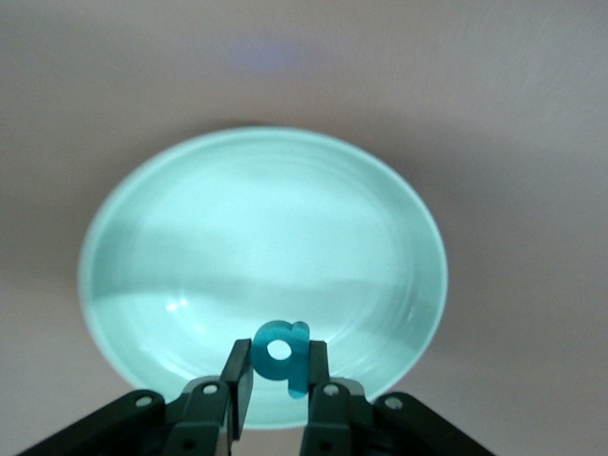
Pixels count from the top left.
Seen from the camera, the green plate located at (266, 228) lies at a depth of 8 inches.
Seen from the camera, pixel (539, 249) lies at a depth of 9 inches.
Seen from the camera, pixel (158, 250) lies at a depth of 8 inches.
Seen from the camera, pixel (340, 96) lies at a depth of 7 inches.
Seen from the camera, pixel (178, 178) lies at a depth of 7 inches.
